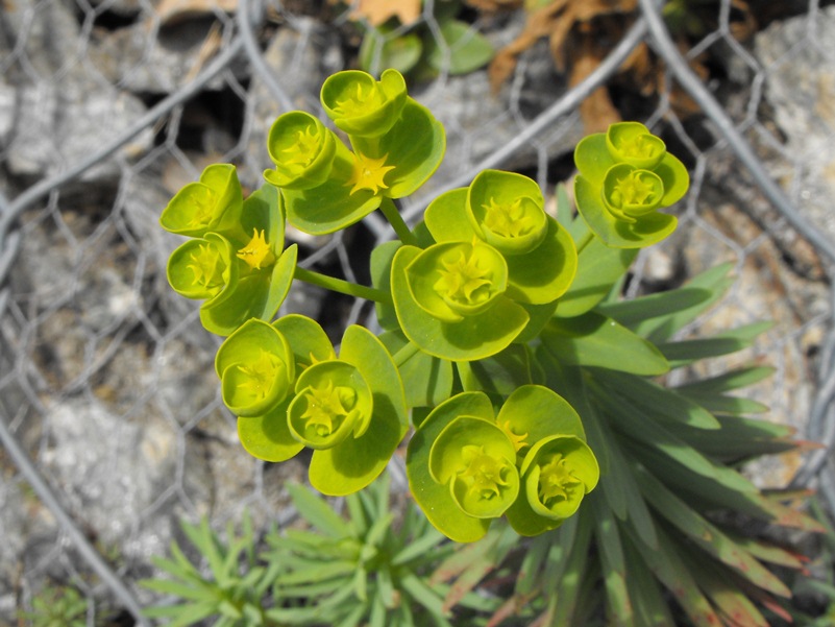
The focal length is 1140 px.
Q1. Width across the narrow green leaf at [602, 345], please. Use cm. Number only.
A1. 0.8

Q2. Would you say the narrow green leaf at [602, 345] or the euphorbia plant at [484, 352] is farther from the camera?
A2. narrow green leaf

